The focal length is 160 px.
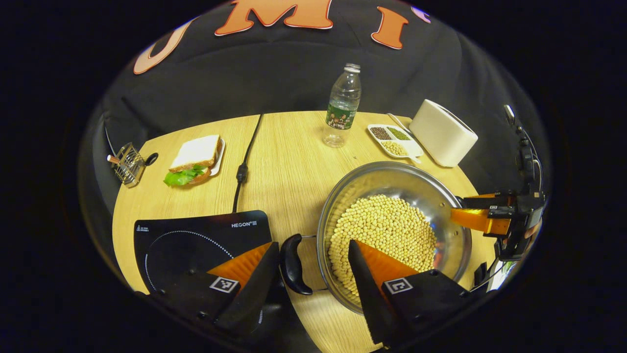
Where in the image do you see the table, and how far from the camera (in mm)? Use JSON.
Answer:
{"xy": [284, 162], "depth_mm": 315}

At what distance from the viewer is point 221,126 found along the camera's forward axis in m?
0.404

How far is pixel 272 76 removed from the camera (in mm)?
371

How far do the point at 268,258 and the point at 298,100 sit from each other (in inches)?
19.17

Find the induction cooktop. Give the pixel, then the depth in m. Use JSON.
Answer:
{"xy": [196, 240], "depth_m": 0.141}

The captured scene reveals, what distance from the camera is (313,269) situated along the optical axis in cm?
18.4

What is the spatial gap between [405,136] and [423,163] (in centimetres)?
13.4

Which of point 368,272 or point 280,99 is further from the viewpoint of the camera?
point 280,99

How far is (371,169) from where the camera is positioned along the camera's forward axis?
213mm

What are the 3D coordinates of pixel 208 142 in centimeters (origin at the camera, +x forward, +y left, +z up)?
(29.2, 24.0, 8.9)

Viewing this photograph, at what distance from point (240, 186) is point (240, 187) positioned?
0.026m

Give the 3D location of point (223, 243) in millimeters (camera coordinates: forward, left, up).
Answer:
(147, 106, -89)

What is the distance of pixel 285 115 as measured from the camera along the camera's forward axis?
451 mm

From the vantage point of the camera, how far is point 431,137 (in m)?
0.366

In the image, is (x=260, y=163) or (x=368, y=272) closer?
(x=368, y=272)

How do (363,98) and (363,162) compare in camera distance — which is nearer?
(363,162)

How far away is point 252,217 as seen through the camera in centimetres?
17.8

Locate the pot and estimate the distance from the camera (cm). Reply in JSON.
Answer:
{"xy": [392, 230], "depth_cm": 22.0}

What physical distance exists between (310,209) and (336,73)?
447mm

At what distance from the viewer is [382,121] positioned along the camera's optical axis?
501 millimetres
